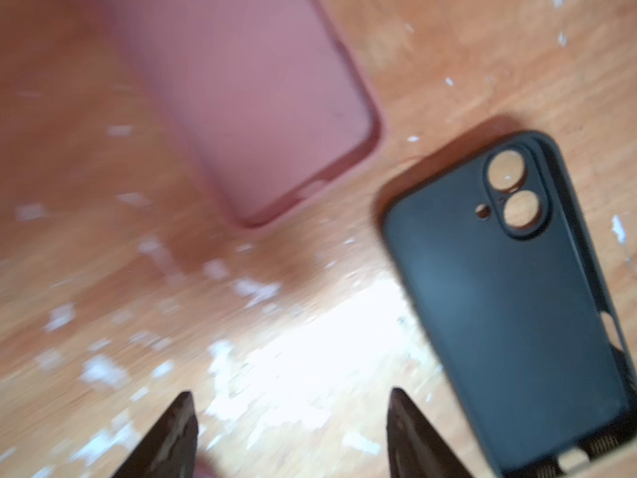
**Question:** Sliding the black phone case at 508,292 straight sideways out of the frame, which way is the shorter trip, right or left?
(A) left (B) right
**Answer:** B

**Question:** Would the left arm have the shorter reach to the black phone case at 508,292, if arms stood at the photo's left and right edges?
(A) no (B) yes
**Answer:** A

